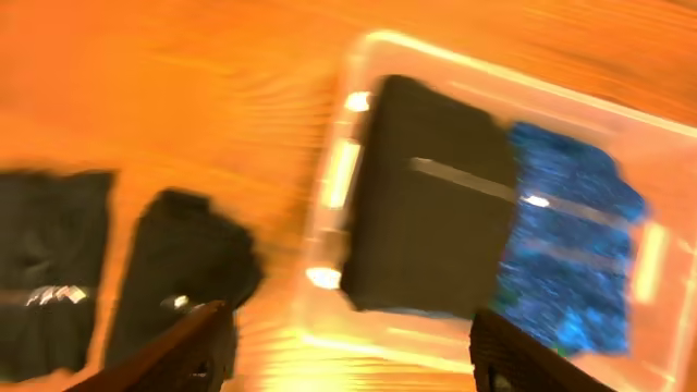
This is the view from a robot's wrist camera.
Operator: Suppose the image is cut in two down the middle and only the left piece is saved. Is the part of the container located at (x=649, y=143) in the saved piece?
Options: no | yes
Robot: no
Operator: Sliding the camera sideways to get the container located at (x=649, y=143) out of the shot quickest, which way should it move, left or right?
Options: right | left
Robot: left
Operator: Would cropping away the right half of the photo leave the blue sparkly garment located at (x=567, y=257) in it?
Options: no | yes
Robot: no
